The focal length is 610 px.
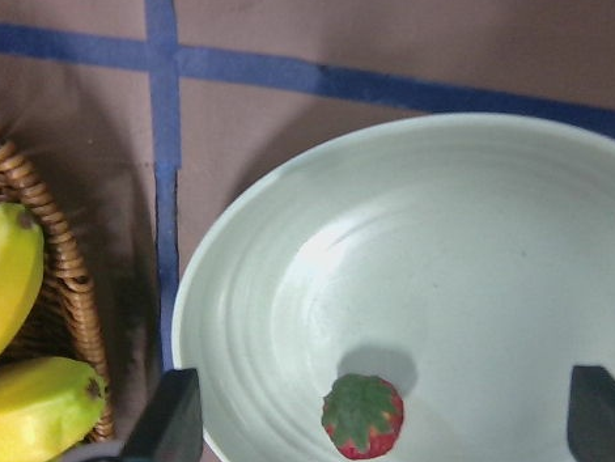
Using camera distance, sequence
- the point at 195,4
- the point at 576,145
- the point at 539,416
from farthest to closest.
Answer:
the point at 539,416, the point at 195,4, the point at 576,145

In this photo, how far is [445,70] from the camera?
0.587 ft

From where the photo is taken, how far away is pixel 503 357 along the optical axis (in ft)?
0.73

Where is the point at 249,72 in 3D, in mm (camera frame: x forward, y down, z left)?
(191, -49, 18)

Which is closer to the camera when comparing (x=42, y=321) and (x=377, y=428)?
(x=377, y=428)

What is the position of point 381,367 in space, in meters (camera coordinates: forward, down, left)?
(0.234, 0.052, -0.028)

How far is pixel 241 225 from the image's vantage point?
0.19m

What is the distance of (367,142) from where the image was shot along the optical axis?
168mm

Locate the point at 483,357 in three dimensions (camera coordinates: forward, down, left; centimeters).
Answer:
(22.4, 4.7, -6.5)

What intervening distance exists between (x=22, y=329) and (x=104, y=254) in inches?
1.98

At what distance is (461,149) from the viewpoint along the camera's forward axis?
0.566 ft

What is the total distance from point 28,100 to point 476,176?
0.15 metres

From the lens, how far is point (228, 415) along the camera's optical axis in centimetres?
24.2

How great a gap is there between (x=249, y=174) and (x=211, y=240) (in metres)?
0.03

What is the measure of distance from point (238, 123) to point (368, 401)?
109mm

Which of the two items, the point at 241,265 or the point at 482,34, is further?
the point at 241,265

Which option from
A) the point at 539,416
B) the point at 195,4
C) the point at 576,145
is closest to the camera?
the point at 576,145

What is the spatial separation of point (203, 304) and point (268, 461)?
0.08 meters

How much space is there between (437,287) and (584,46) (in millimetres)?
90

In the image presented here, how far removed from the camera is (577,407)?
0.14 meters

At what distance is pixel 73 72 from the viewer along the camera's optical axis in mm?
202

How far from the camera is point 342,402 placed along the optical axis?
227 millimetres
